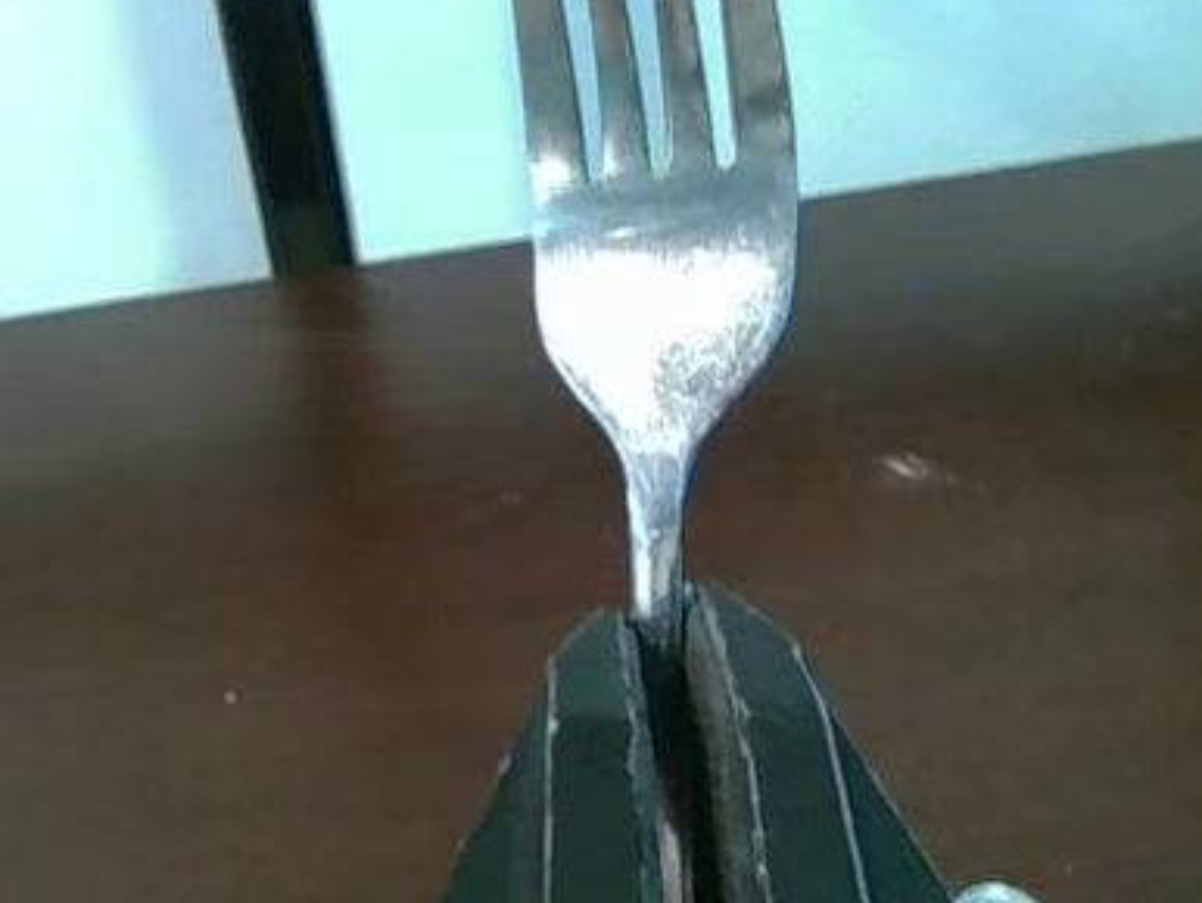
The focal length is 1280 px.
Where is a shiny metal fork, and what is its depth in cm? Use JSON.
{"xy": [661, 260], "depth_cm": 12.1}
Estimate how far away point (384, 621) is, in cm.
37.6
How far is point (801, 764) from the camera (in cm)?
8.2
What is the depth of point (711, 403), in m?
0.116
